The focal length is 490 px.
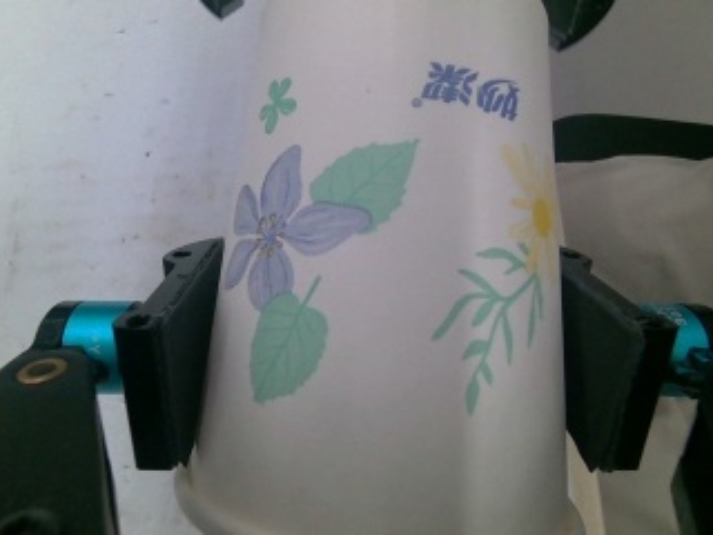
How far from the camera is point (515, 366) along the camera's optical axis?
70mm

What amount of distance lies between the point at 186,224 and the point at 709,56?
1.014m

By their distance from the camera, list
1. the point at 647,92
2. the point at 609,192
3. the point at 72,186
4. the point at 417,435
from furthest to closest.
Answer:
the point at 647,92 → the point at 609,192 → the point at 72,186 → the point at 417,435

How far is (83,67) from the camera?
261 millimetres

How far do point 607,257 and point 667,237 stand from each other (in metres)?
0.045

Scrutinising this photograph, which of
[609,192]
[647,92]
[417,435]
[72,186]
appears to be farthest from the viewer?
[647,92]

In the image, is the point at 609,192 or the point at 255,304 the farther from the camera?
the point at 609,192

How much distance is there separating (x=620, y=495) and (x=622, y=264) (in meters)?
0.165

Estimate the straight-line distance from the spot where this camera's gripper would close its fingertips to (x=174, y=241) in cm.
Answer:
15.3

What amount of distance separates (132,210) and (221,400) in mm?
195

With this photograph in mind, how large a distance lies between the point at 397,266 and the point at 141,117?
0.771 feet

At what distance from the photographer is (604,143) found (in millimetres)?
485

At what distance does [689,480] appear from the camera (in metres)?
0.069

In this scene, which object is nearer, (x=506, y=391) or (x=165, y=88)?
(x=506, y=391)

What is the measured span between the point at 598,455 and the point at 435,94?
6.2cm

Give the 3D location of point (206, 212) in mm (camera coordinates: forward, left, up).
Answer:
(239, 76, 27)

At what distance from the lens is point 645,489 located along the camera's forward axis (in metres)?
0.317

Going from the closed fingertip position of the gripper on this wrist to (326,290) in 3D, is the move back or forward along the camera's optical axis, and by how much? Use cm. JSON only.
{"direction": "back", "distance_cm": 4.4}

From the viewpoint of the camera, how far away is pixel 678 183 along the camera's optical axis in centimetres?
38.9

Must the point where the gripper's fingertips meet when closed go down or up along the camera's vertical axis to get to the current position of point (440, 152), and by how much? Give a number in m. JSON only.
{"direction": "up", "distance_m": 0.024}

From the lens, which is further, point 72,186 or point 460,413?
point 72,186

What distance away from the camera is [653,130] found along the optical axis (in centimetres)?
49.3

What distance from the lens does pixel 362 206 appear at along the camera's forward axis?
71mm

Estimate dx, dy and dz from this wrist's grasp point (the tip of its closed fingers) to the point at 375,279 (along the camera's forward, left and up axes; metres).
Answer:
(-0.045, 0.000, 0.006)

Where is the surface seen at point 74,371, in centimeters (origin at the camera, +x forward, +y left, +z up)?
(6.6, 4.0, -1.5)

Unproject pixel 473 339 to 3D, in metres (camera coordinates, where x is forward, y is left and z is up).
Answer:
(0.069, -0.016, -0.010)

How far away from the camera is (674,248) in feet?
1.233
